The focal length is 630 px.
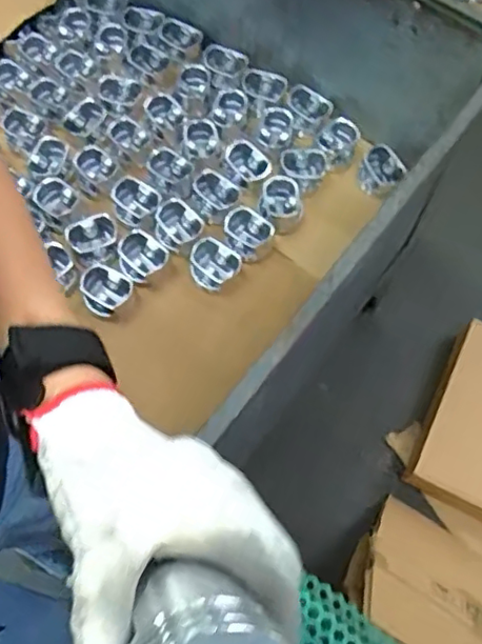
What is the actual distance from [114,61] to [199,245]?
16.02 inches

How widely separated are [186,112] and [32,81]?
0.27 m

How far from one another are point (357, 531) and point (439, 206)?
99.6 cm

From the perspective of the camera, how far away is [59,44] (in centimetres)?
113.2

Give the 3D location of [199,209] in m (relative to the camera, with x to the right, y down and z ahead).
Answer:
(-0.064, -0.172, 0.986)

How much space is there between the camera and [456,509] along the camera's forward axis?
3.810ft

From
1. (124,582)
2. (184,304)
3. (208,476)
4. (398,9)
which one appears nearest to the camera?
(124,582)

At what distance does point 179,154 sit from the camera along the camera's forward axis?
1015 millimetres

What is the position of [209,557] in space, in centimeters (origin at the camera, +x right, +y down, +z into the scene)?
(-1.3, 9.7, 25.6)

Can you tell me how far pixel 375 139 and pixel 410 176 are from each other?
0.36 meters

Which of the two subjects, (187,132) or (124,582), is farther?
(187,132)

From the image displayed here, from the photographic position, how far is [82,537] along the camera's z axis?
0.795ft

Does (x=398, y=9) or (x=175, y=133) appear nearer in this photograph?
(x=398, y=9)

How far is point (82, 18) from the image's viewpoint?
3.795 feet

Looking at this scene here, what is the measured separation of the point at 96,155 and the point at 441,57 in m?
0.53

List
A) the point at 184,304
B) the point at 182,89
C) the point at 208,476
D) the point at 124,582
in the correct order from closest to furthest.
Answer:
the point at 124,582, the point at 208,476, the point at 184,304, the point at 182,89

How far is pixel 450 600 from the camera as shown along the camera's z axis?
0.92 metres

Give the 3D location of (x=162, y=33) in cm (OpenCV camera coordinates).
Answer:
(-13.6, -50.0, 112.5)

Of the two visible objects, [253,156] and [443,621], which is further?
[253,156]

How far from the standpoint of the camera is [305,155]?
100.8cm

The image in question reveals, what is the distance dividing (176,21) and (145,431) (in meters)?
1.00

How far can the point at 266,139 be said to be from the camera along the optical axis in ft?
3.36

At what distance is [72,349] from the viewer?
0.31 m
